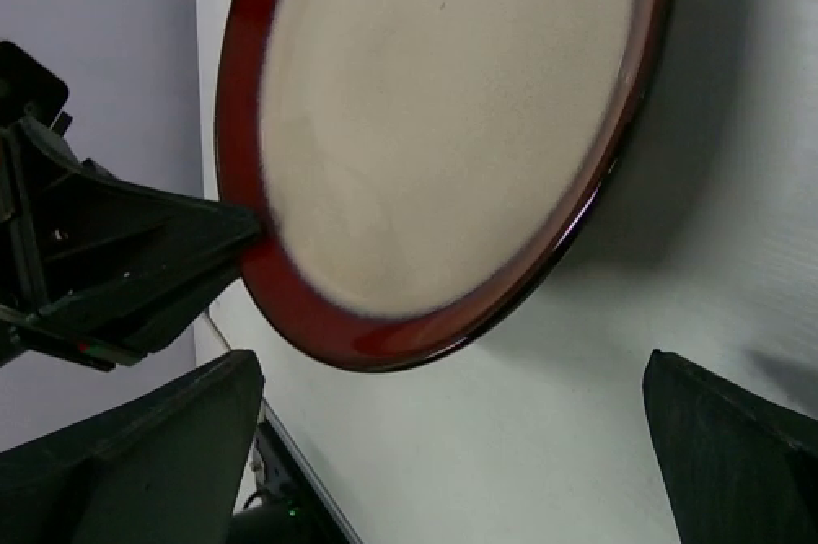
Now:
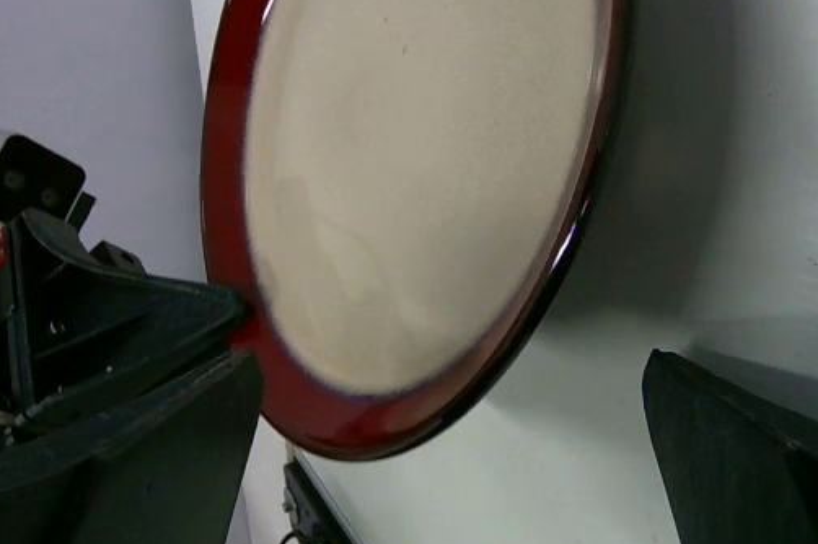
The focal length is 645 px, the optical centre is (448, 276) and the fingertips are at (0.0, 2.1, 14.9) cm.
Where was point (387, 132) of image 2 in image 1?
[420, 87]
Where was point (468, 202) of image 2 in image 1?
[494, 153]
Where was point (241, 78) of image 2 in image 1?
[264, 10]
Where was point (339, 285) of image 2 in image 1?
[352, 218]
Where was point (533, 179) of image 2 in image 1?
[559, 139]
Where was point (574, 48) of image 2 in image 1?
[609, 27]
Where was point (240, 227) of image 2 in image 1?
[254, 151]
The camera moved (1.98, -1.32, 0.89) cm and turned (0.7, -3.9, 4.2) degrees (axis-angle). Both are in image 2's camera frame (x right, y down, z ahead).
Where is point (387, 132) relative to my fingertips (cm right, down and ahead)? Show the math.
Match in image 1: (420, 87)
Lens distortion: small
With the camera's turn undone = (420, 87) rotated by (-0.7, 3.9, -4.2) degrees = (450, 97)
Shift in x = 450 - 387 = 63 px
Pixels from centre = 450 - 448 = 2 px
Depth = (focal length * move right - pixels from centre * move ahead) / shift = (645 * 1.98 - 2 * 0.89) / 63 = (1277.1 - 1.78) / 63 = 1275.32 / 63 = 20.2 cm
Right of the camera = (x - centre x) * depth / focal length = (387 - 448) * 20.2 / 645 = -1.9 cm
Down from the camera = (y - centre y) * depth / focal length = (132 - 276) * 20.2 / 645 = -4.5 cm
From the fingertips = (right, down, depth) - fingertips = (-1.9, -4.5, 20.2) - (0.0, 2.1, 14.9) = (-1.9, -6.6, 5.3) cm
Between the fingers? no
